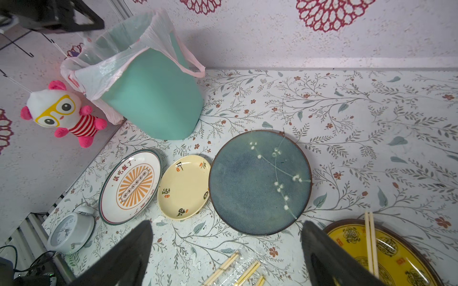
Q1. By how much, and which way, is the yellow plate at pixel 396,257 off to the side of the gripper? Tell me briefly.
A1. Just about 245 mm to the right.

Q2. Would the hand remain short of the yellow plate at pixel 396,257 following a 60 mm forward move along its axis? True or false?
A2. true

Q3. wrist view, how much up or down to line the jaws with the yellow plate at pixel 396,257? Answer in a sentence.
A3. Offset is 159 mm down.

